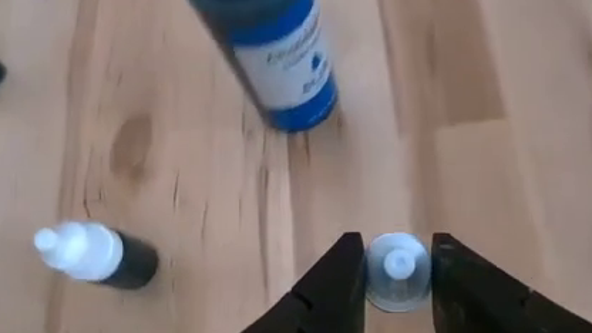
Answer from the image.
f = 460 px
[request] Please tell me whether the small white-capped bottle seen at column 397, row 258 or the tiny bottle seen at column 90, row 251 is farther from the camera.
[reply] tiny bottle
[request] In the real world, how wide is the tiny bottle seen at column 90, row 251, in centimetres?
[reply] 1.8
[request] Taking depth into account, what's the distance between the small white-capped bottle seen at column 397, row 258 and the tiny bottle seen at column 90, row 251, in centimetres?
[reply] 9.9
